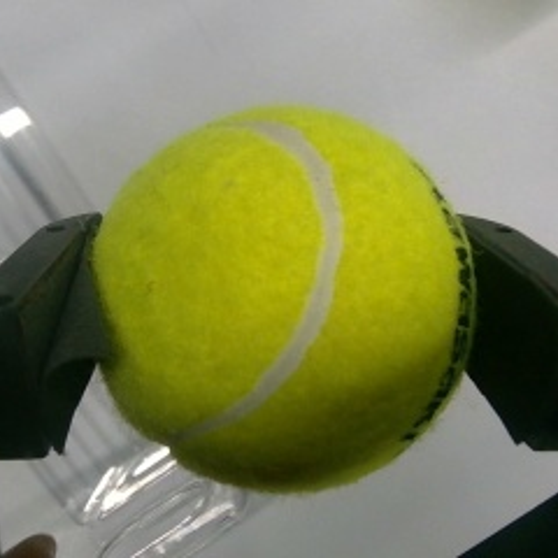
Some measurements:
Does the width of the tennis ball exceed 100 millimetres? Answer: no
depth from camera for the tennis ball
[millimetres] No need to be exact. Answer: ~74 millimetres
